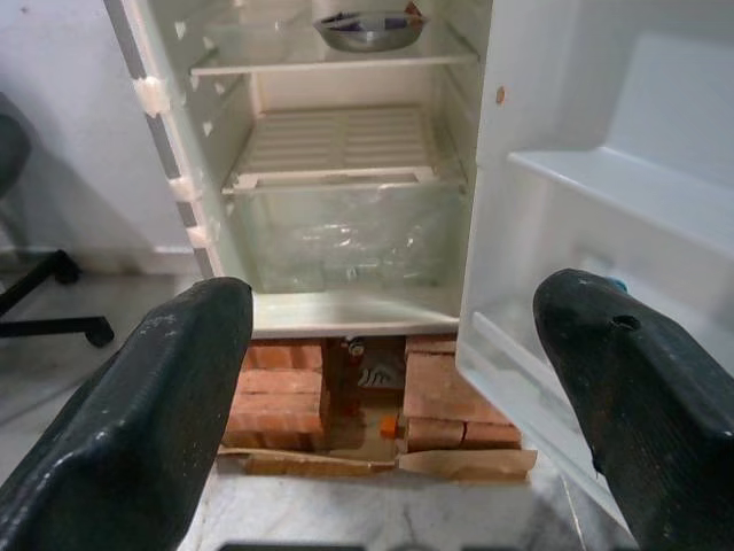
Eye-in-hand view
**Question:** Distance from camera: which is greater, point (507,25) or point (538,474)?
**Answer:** Point (538,474).

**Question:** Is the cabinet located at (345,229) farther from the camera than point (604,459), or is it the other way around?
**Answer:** The cabinet located at (345,229).

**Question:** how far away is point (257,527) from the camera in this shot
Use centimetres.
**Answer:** ~80.3cm.

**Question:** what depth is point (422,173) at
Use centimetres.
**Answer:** ~73.7cm.

